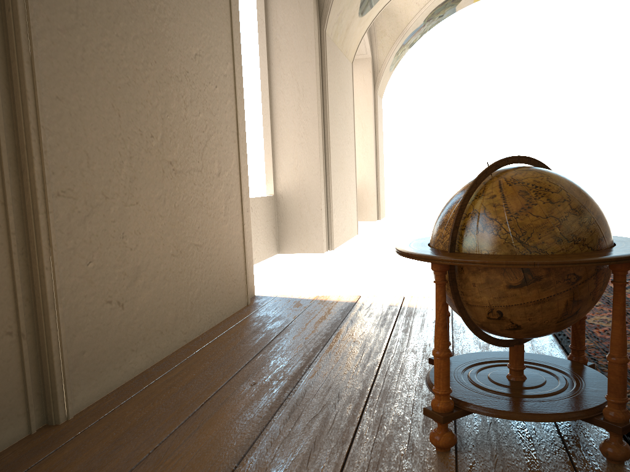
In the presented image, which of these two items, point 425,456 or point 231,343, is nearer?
point 425,456

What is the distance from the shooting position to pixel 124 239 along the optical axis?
386 cm

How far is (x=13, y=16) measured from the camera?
9.63 ft

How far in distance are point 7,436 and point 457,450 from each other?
2.37 metres

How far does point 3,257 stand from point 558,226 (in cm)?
281

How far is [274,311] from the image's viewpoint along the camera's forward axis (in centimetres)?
580

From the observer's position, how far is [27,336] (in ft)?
10.1

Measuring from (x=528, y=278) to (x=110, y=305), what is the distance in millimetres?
2659

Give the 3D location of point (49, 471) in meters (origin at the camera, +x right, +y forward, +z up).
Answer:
(-1.30, 2.67, -1.10)

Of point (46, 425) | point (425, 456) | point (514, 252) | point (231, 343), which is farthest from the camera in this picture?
point (231, 343)

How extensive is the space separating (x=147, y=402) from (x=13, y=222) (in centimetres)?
136

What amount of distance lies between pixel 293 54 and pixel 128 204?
7030 millimetres

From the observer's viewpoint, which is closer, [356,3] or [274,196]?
[274,196]

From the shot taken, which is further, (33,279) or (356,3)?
(356,3)

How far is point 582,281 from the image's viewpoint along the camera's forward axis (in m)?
2.50

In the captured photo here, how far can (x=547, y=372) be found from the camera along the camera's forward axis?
3054 millimetres

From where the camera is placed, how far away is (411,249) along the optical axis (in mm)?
2798

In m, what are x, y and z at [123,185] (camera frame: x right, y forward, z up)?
(-1.35, 3.86, 0.44)

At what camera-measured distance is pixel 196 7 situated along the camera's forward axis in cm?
503

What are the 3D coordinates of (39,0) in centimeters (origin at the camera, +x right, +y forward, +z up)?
(-156, 308, 139)

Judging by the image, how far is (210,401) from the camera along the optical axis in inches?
136

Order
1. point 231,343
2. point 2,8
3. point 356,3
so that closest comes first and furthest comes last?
point 2,8
point 231,343
point 356,3

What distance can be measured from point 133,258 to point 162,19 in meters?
1.98
